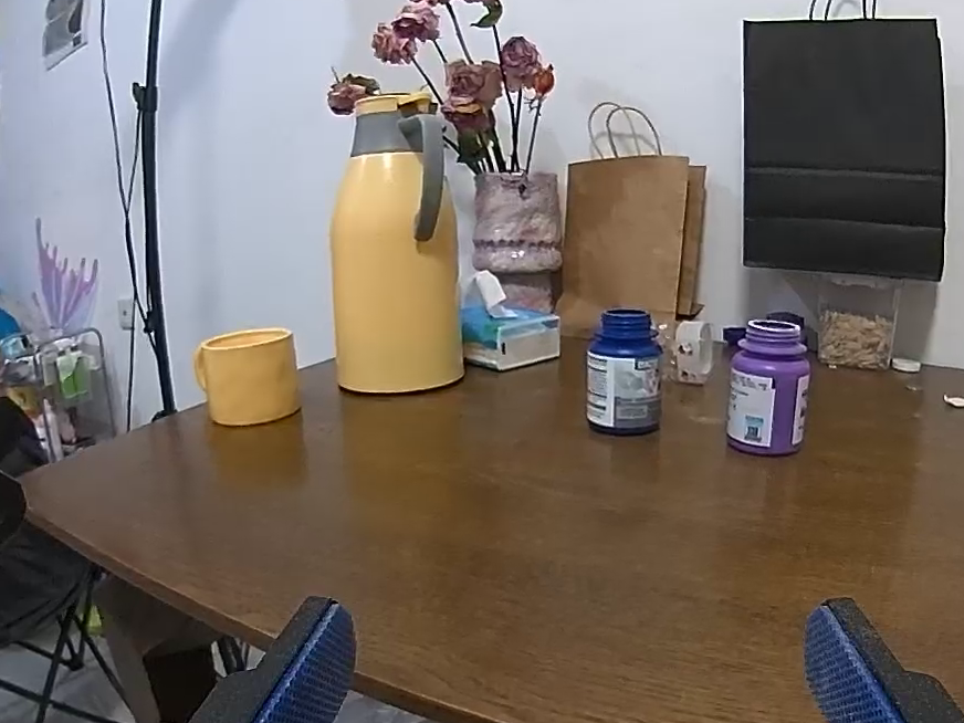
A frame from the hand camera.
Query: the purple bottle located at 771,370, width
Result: 60 millimetres.
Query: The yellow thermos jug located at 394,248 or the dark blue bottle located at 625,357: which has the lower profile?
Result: The dark blue bottle.
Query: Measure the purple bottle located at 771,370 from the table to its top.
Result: 94 millimetres.
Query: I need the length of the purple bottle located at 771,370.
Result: 103 millimetres.
